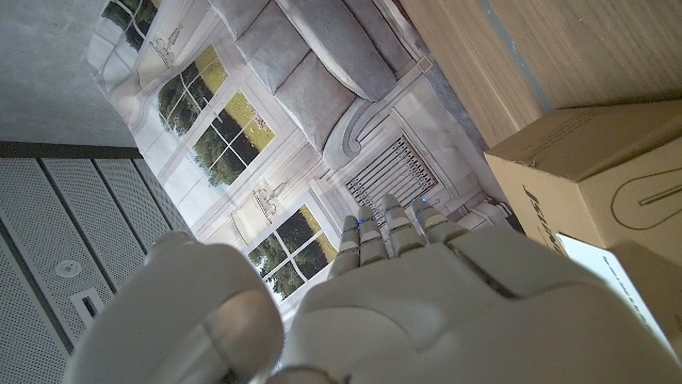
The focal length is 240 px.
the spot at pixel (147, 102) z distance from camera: 75.1 cm
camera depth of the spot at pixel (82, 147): 131.2 cm
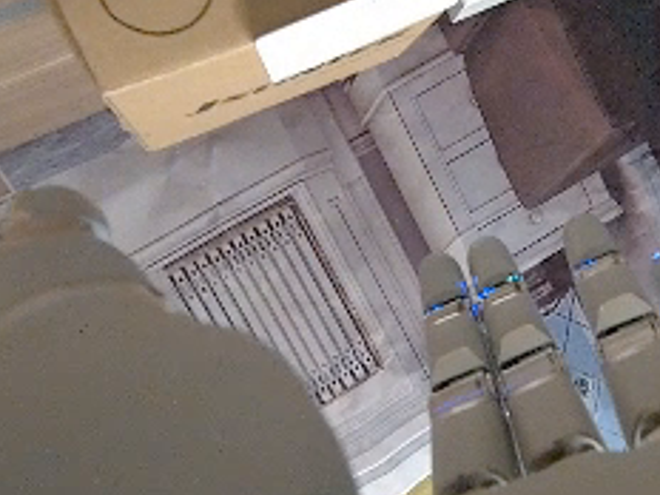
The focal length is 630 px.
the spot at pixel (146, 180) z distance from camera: 66.3 cm
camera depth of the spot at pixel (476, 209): 64.6 cm
